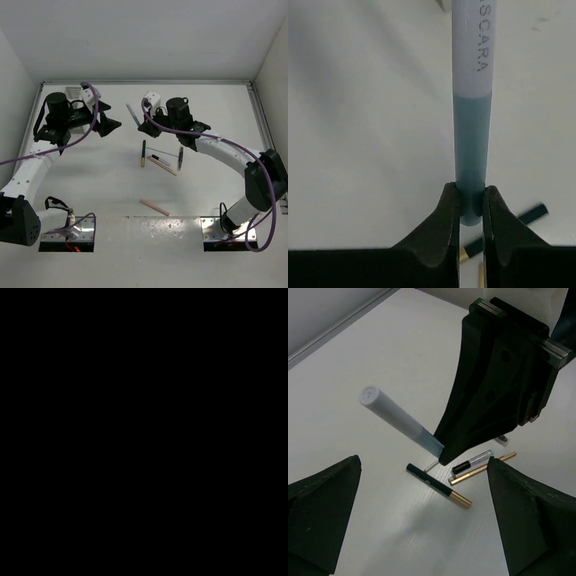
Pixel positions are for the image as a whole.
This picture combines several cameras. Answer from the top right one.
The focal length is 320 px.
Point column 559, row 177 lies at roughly 324 millimetres from the camera.
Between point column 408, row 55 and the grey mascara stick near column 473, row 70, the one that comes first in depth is the grey mascara stick near column 473, row 70.
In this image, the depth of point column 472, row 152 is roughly 121 millimetres.
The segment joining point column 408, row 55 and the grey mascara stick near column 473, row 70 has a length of 332 millimetres.
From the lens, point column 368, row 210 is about 361 millimetres away.
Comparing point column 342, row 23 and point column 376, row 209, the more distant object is point column 342, row 23.
